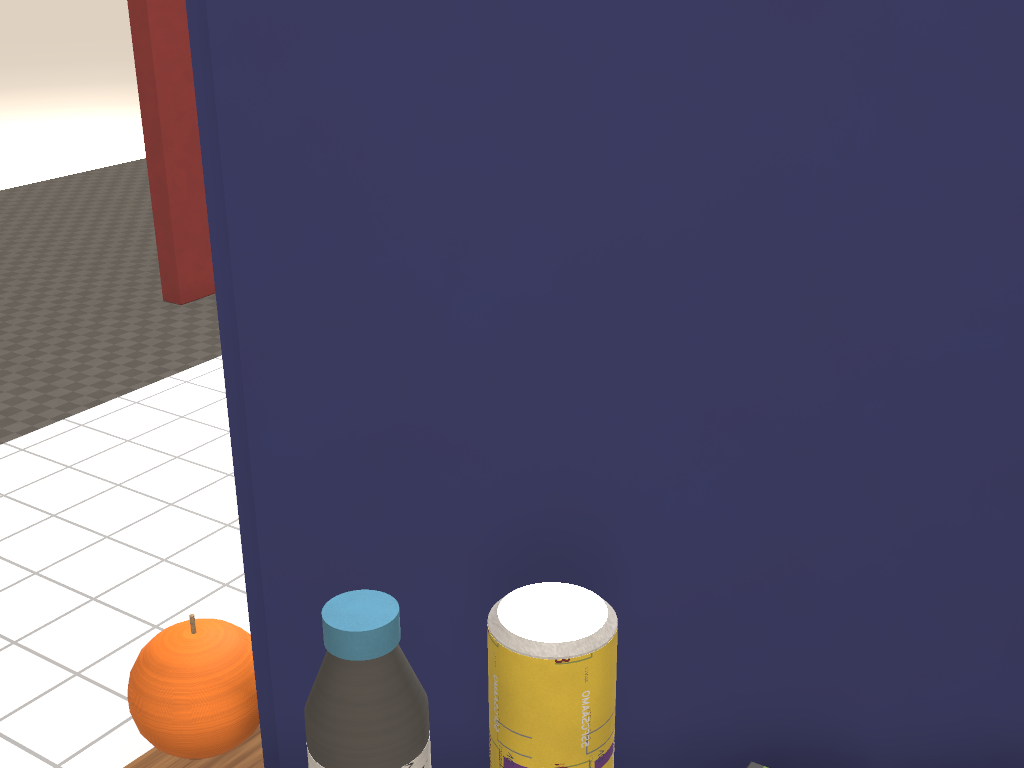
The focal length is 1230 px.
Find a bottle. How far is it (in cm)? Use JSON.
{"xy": [366, 690], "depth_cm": 47.3}
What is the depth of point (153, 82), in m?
3.561
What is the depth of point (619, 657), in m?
0.574
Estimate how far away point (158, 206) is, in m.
3.722
